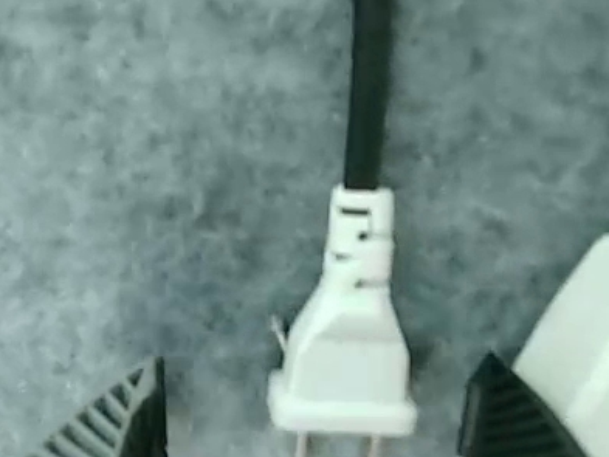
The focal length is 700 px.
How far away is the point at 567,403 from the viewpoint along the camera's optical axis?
0.111 metres

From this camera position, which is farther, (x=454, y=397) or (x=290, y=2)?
(x=454, y=397)

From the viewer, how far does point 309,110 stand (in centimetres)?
11.0

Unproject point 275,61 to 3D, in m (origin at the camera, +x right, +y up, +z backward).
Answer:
(-0.005, 0.025, -0.107)

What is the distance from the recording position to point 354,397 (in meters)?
0.113

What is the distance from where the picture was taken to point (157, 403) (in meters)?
0.115

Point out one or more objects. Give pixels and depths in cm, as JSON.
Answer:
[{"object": "loose two-prong plug", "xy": [347, 358], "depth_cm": 11.1}]

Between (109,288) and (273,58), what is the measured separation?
0.046 metres

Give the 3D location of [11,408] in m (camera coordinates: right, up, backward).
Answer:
(-0.052, -0.032, -0.118)

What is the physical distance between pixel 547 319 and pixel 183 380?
0.063 m

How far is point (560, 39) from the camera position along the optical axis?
0.365 feet

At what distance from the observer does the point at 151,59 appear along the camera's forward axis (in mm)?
104

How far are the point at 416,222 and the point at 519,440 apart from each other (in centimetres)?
3.7

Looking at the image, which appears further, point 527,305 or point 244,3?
point 527,305

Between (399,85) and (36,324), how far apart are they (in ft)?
0.232

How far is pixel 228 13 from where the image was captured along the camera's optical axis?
10.4 cm

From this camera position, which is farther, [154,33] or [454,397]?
[454,397]

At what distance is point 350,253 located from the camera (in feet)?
0.361
